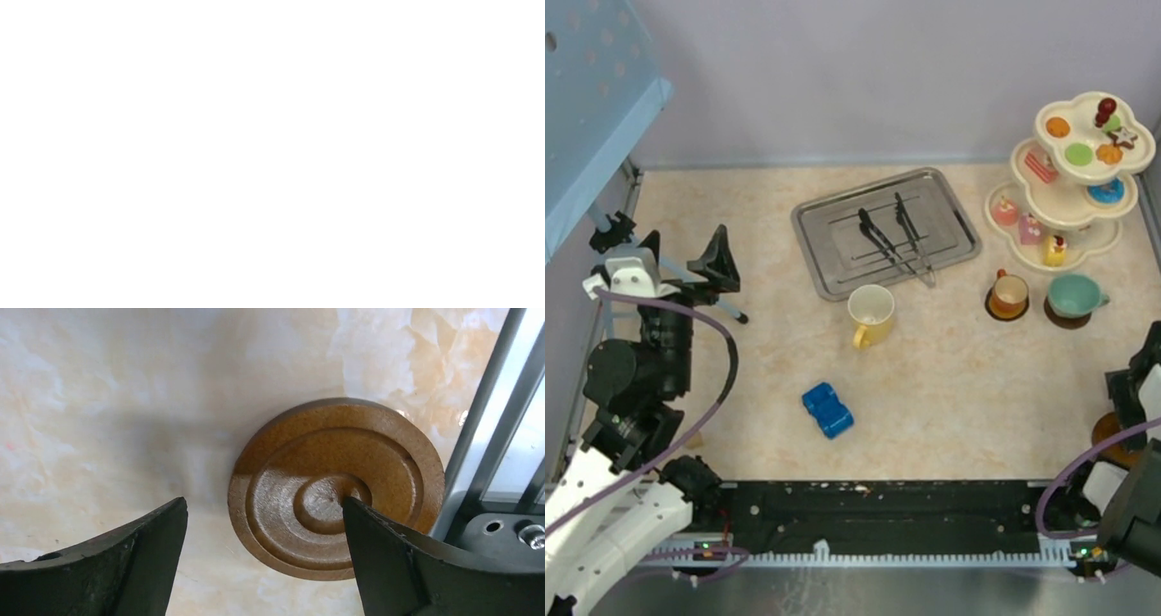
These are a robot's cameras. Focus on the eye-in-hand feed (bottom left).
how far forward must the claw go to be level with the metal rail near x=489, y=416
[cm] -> 1.9 cm.
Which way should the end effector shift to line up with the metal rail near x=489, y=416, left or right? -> For the metal rail near x=489, y=416, it's right.
